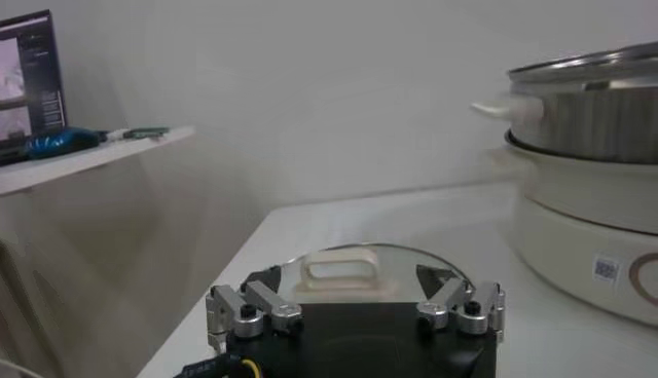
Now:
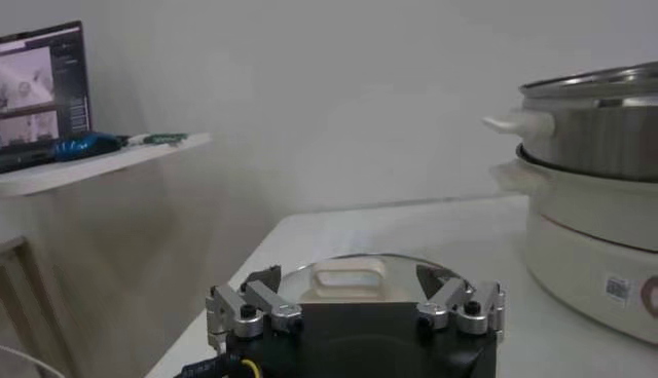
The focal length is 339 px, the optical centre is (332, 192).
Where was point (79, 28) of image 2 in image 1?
[48, 18]
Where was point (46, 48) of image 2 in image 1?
[13, 40]
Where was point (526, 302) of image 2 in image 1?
[517, 286]
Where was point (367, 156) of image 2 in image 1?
[354, 146]
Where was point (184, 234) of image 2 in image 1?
[170, 231]
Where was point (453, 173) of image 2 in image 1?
[441, 160]
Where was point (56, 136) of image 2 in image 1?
[28, 133]
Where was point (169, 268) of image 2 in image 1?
[156, 266]
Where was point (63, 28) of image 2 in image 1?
[29, 18]
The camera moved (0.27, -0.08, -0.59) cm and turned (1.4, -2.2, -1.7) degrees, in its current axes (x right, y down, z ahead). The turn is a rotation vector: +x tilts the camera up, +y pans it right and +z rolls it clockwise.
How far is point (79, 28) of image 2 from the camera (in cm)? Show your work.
Same point in image 1: (48, 18)
Lens distortion: small
Without the rotation = (48, 18) rotated by (-1.4, 2.2, 1.7) degrees = (78, 26)
Parallax in y = 26 - 28 = -2 px, too small to triangulate
Depth ≈ 65.5 cm
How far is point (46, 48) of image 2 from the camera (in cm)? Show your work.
Same point in image 1: (13, 40)
Lens distortion: small
Without the rotation = (13, 40) rotated by (-1.4, 2.2, 1.7) degrees = (44, 46)
Parallax in x = 44 - 46 = -2 px, too small to triangulate
Depth ≈ 67.4 cm
